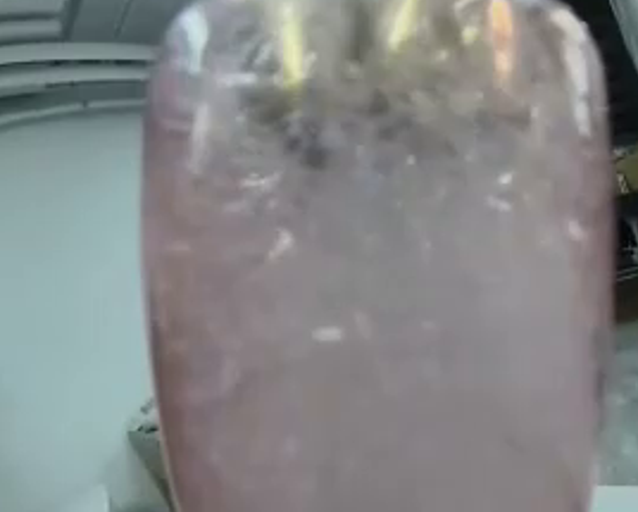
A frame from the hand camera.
If I'm looking through this camera, how far away is the surface at (239, 313)? Reply in plain English.
The surface at (239, 313) lies at roughly 0.08 m from the camera.
Say the depth of the surface at (241, 298). Reply in plain English.
The z-distance from the camera to the surface at (241, 298) is 0.08 m.
Estimate how far from the lens the surface at (627, 84) is. Reply in plain English.
The distance from the camera to the surface at (627, 84) comes out to 2.93 m.
please estimate depth for the surface at (98, 491)
Reply in plain English.
The distance from the camera to the surface at (98, 491) comes out to 1.40 m.
Does the surface at (370, 117) or the surface at (117, 496) sit farther from the camera? Reply in plain English.
Between the surface at (370, 117) and the surface at (117, 496), the more distant from the lens is the surface at (117, 496).
Say the depth of the surface at (86, 451). Reply in plain English.
In this image, the depth of the surface at (86, 451) is roughly 1.61 m.
